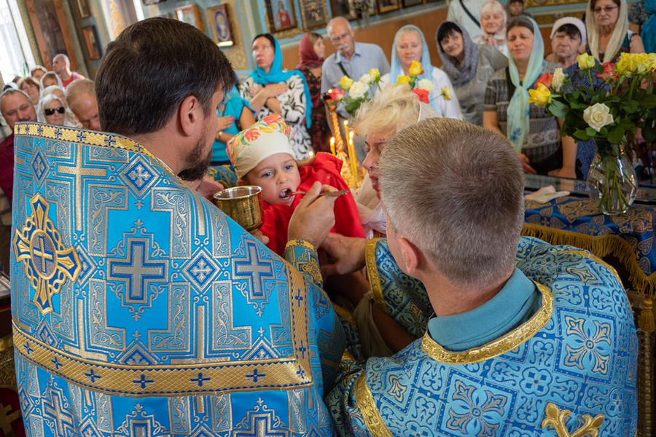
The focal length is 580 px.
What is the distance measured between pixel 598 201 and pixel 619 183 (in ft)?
0.41

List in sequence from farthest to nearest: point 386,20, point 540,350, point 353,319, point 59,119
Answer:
point 386,20, point 59,119, point 353,319, point 540,350

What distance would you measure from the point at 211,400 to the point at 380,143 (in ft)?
4.60

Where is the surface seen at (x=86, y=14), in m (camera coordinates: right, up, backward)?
(-3.53, 2.98, -8.48)

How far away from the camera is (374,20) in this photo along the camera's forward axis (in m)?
7.60

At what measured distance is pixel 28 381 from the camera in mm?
1459

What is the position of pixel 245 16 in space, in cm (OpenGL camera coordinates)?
(-122, 299, -859)

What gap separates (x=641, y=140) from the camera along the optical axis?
3814mm

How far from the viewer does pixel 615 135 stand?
2.52 metres

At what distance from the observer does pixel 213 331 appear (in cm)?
124

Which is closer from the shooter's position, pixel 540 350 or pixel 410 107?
pixel 540 350

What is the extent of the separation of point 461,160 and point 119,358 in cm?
83

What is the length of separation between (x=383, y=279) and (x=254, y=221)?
16.8 inches

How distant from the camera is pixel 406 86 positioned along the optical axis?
2.60 metres

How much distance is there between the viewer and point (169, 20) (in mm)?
1410

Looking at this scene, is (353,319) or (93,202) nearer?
(93,202)

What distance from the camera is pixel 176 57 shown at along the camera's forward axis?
1.38 metres

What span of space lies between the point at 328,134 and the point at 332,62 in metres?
0.84

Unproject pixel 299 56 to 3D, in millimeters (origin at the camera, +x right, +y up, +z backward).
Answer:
(-389, 2190, -7840)

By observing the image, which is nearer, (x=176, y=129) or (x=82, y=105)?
(x=176, y=129)

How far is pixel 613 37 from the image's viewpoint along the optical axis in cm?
424

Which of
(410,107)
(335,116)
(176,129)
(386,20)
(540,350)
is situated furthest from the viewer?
(386,20)

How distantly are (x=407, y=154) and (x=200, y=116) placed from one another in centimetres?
57
